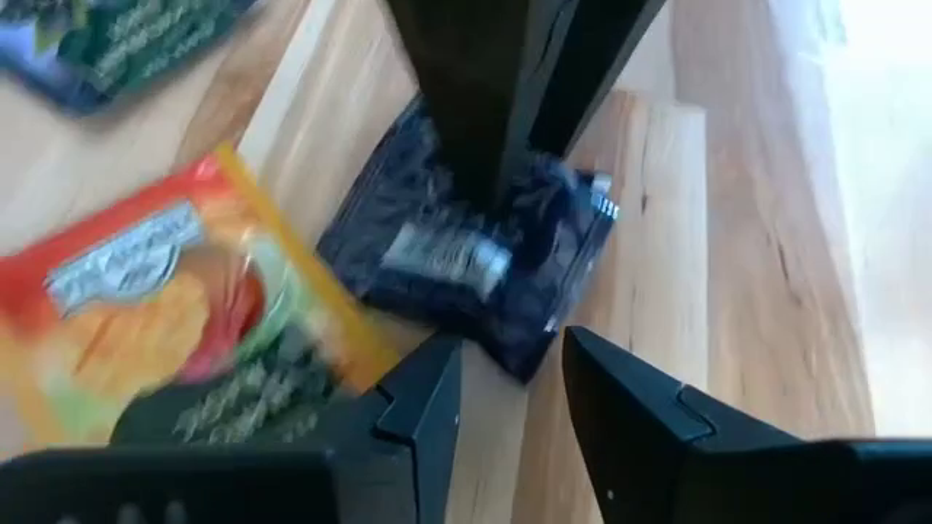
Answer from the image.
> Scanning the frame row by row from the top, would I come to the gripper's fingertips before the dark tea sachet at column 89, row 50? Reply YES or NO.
NO.
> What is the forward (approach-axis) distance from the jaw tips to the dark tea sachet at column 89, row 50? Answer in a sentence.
The remaining forward travel before the fingers are even with the dark tea sachet at column 89, row 50 is 1.7 in.
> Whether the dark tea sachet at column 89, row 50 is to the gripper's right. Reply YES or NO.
NO.
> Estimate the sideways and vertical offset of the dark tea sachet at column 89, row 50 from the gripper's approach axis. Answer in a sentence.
It's 4.5 in to the left and 2.6 in up in the gripper's frame.
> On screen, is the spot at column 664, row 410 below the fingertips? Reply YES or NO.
YES.
